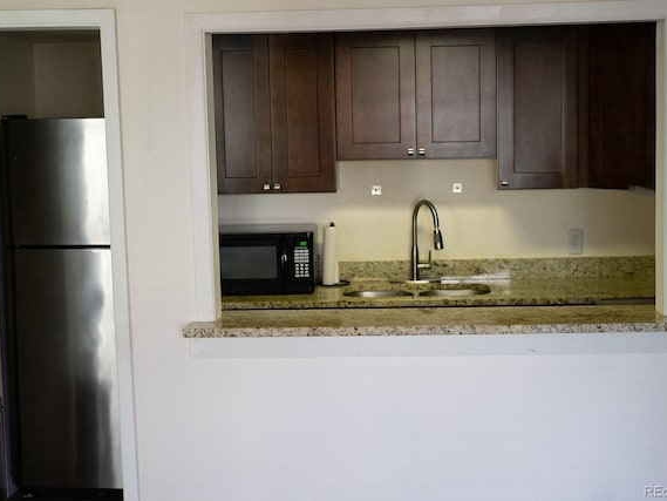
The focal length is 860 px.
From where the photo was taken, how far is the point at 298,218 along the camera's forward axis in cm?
474

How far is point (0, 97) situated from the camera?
14.2ft

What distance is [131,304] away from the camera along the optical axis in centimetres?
304

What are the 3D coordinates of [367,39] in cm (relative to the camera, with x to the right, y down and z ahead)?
(17, -106, 435)

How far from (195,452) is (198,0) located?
5.13 ft

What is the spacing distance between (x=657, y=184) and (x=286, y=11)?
141 cm

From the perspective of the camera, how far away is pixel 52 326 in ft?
13.7

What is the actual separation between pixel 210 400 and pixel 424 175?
83.8 inches

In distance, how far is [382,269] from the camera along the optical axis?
4720 millimetres

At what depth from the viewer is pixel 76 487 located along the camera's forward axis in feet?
13.9

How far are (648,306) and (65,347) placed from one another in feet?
8.75

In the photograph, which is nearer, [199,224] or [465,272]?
[199,224]

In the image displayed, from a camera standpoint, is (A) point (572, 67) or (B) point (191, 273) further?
(A) point (572, 67)

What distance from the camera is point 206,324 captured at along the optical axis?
2984 mm

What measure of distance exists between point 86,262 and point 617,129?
8.51 ft

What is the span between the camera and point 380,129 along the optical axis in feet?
14.3

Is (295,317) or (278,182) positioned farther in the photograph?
(278,182)

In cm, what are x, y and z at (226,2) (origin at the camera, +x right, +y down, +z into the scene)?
(-36, -84, 294)

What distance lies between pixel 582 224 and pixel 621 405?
1.87 meters

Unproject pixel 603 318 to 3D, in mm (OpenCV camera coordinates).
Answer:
(922, 232, 2936)

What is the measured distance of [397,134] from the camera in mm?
4367
